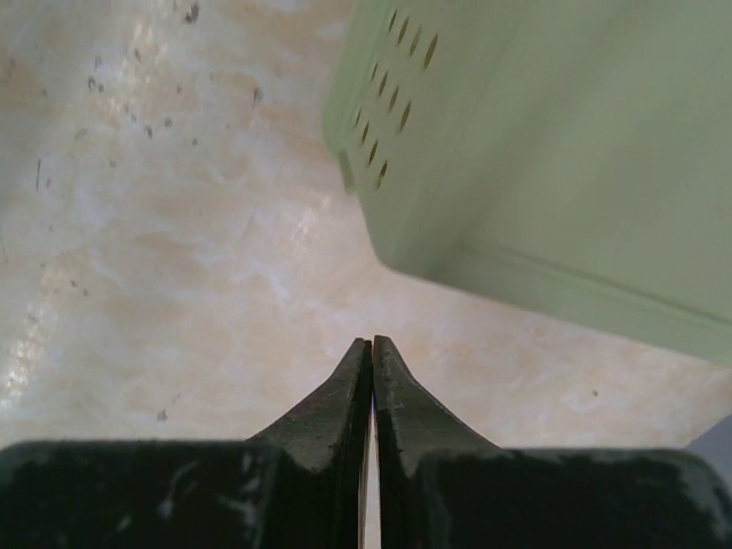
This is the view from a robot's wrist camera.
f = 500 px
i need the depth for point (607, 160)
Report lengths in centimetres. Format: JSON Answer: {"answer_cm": 9.8}
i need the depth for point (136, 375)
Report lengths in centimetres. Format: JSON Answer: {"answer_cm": 23.1}
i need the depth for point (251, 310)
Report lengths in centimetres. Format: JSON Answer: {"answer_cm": 21.5}
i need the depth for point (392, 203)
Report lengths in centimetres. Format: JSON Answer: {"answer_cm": 10.8}
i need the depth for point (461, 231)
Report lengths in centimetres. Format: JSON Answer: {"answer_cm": 10.4}
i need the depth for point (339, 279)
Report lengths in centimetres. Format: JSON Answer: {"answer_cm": 21.0}
